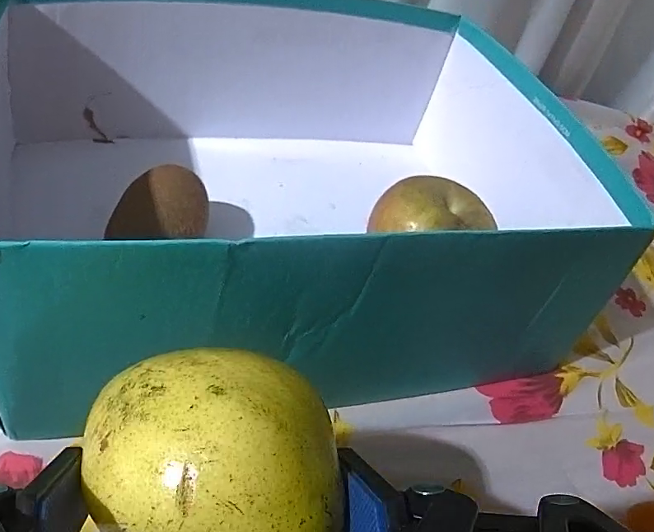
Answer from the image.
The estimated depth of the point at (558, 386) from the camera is 0.32 metres.
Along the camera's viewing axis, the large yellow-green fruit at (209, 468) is 0.11 metres out.
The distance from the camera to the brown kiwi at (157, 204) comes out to 0.28 metres.
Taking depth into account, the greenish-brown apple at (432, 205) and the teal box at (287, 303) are 0.13 metres apart.
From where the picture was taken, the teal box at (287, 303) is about 0.20 metres away.
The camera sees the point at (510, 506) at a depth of 0.26 metres.
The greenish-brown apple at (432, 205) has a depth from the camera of 0.30 metres.
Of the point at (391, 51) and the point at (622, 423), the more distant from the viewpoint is the point at (391, 51).
